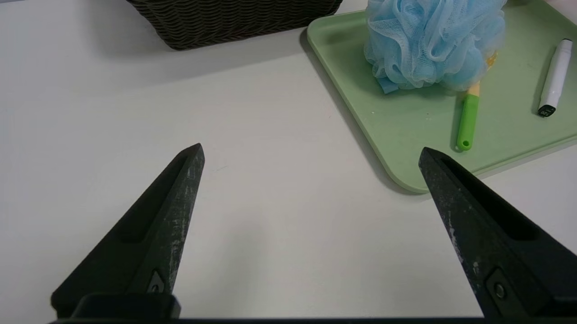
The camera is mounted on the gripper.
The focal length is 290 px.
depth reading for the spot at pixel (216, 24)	34 cm
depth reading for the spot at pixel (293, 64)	36 cm
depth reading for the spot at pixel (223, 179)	27 cm
